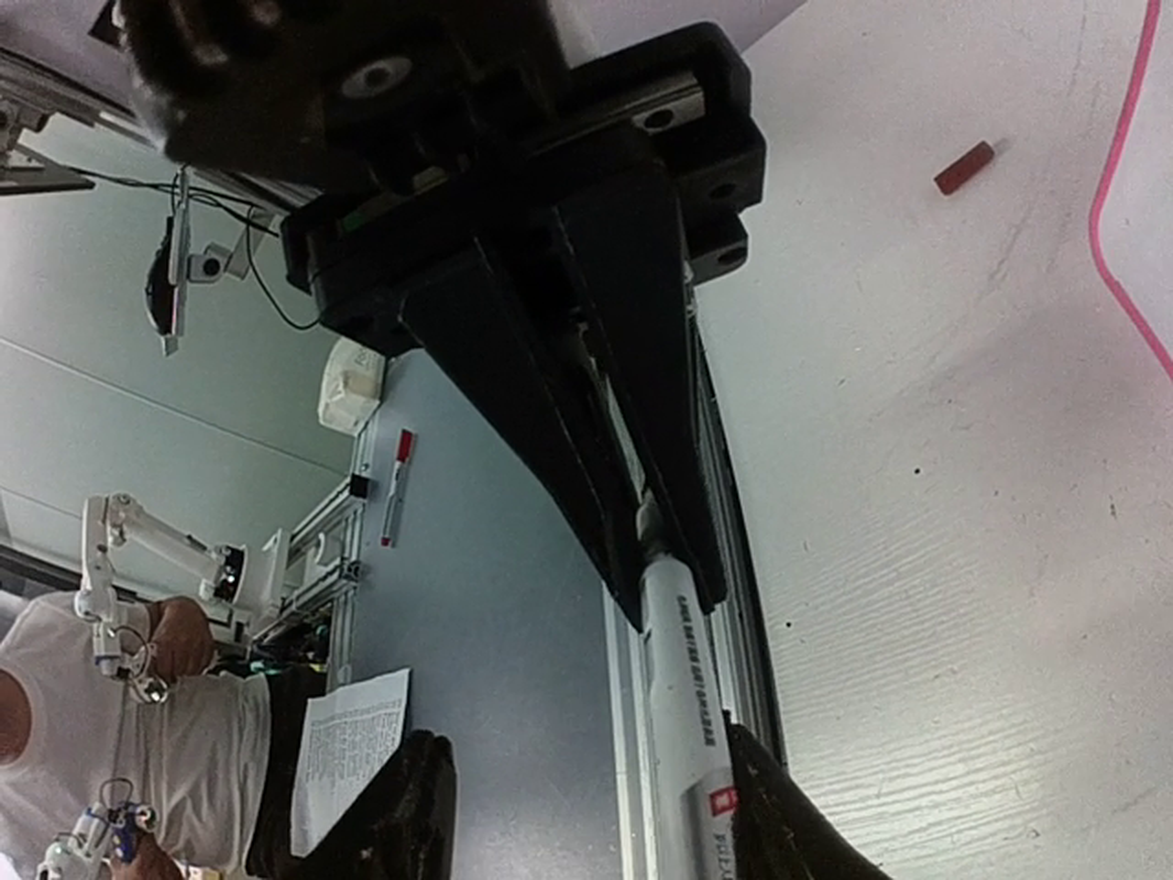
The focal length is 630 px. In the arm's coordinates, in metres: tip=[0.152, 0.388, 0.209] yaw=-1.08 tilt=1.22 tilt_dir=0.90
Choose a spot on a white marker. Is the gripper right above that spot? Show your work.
White marker: pixel (682, 679)
Going straight down, the gripper lands at: (948, 743)
Gap right in the picture ≈ 0.021 m, ignoring height (the point only appears left of the landing spot because of the viewpoint)
Gap up in the picture ≈ 0.009 m
Picture right, in the arm's axes = (cos(yaw), sin(yaw)) = (cos(-1.08), sin(-1.08)) = (0.471, -0.882)
Picture up, in the arm's axes = (-sin(yaw), cos(yaw)) = (0.882, 0.471)
Move = gap right × picture right + gap up × picture up = 0.021 × (0.471, -0.882) + 0.009 × (0.882, 0.471) = (0.018, -0.014) m
Target = tip + move = (0.152, 0.388) + (0.018, -0.014) = (0.170, 0.374) m
Distance to move = √(0.018² + (-0.014)²) = 0.023 m
Lined up (within 0.02 m)? 0.023 ≥ 0.02, so no
